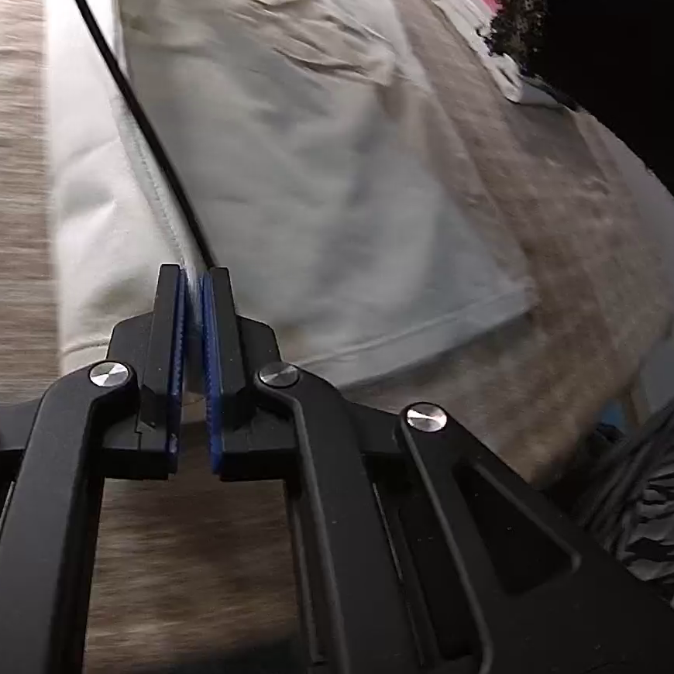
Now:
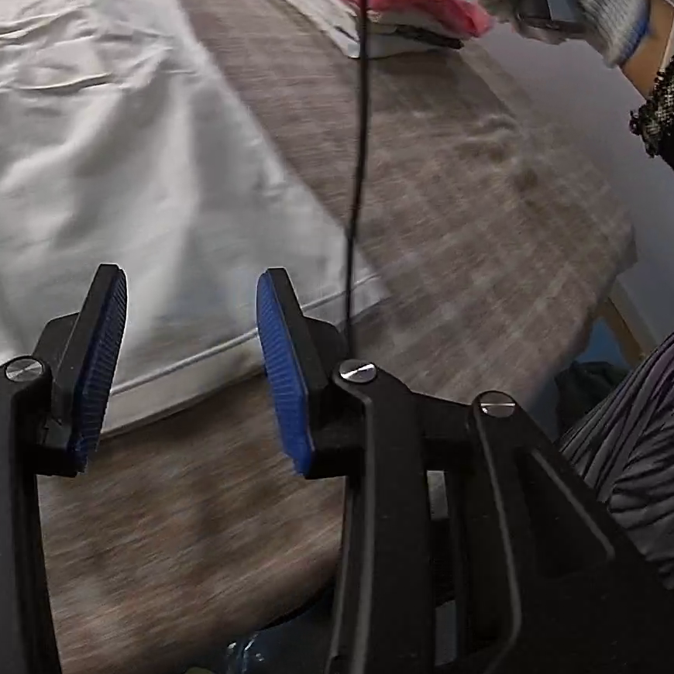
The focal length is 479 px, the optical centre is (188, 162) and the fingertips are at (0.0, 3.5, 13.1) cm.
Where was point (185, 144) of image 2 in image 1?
[422, 144]
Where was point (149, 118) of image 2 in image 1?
[393, 114]
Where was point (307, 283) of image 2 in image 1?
[500, 279]
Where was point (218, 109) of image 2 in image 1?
[435, 120]
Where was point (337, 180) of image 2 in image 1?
[507, 202]
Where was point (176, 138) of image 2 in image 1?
[415, 136]
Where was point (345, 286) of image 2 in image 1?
[519, 287]
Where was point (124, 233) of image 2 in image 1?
[388, 209]
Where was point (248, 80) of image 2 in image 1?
[446, 99]
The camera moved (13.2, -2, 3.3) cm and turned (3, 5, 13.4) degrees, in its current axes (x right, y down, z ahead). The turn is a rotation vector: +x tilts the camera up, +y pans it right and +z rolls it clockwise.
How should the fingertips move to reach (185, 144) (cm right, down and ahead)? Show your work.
Match in image 1: (422, 144)
Lens distortion: too large to triangulate
Depth ≈ 28.6 cm
Right of the camera = (x - centre x) * depth / focal length = (185 - 188) * 28.6 / 479 = -0.2 cm
Down from the camera = (y - centre y) * depth / focal length = (144 - 162) * 28.6 / 479 = -1.1 cm
From the fingertips = (right, down, depth) - fingertips = (-0.2, -1.1, 28.6) - (0.0, 3.5, 13.1) = (-0.2, -4.6, 15.5) cm
Between the fingers? no
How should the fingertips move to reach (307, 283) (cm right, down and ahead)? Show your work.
Match in image 1: (500, 279)
Lens distortion: too large to triangulate
Depth ≈ 23.9 cm
Right of the camera ≈ 6.2 cm
Down from the camera ≈ 6.4 cm
From the fingertips = (right, down, depth) - fingertips = (6.2, 6.4, 23.9) - (0.0, 3.5, 13.1) = (6.2, 2.9, 10.8) cm
Between the fingers? no
